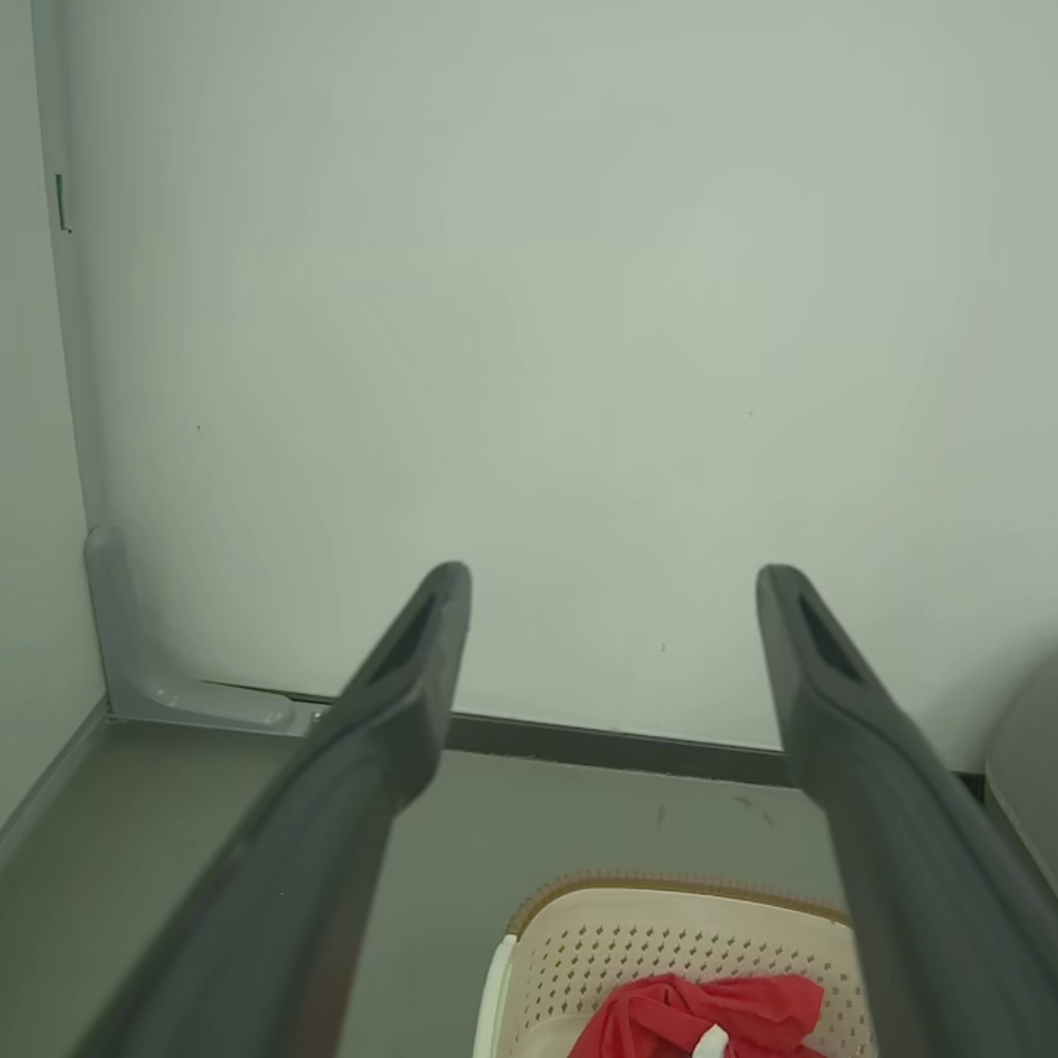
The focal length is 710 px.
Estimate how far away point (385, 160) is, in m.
0.494
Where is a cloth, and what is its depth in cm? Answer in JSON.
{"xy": [661, 1011], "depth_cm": 50.9}
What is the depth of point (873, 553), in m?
0.668
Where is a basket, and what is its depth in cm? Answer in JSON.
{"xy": [609, 930], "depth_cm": 51.4}
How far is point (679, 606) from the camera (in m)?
0.688
